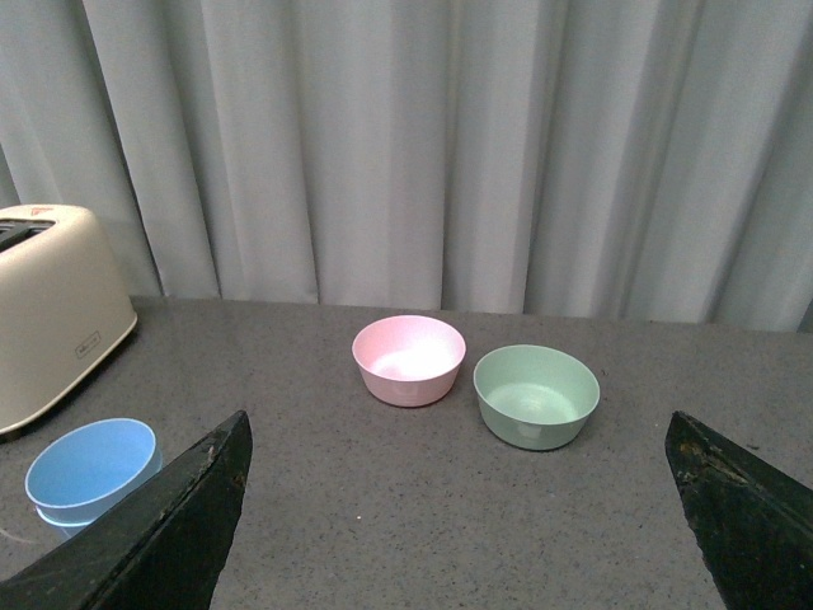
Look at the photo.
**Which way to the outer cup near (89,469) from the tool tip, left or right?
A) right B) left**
B)

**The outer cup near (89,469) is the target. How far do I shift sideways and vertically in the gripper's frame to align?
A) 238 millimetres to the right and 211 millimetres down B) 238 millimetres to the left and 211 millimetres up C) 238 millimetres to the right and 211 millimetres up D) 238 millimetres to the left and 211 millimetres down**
D)

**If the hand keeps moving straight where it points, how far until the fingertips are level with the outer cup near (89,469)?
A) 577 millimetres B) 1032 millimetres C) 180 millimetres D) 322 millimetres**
C)

